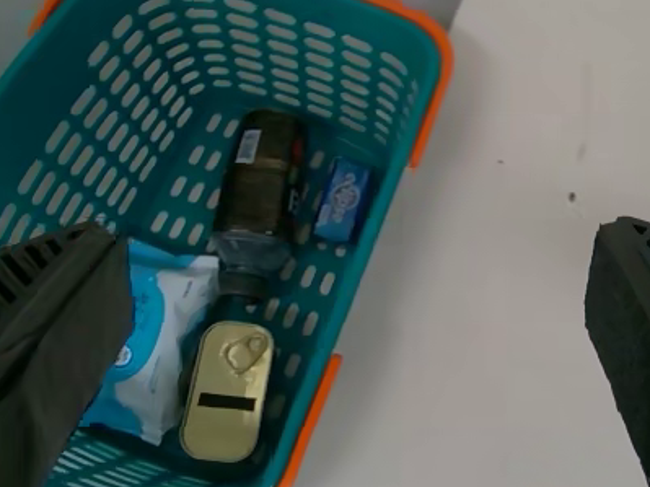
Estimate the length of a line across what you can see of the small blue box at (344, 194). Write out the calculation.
Physical size ≈ 7.7 cm
Edge pixels: (330, 242), (353, 164)
Apparent size = √((353 − 330)² + (242 − 164)²) = 81 px
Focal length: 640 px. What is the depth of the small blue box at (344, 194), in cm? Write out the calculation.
Depth = focal length × physical size ÷ apparent size = 640 × 7.7 ÷ 81 = 60.8 cm
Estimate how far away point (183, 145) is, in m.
0.600
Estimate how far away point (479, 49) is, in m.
0.504
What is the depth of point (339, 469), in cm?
38.0
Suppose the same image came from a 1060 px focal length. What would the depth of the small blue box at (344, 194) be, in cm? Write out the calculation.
Depth = focal length × physical size ÷ apparent size = 1060 × 7.7 ÷ 81 = 100.8 cm
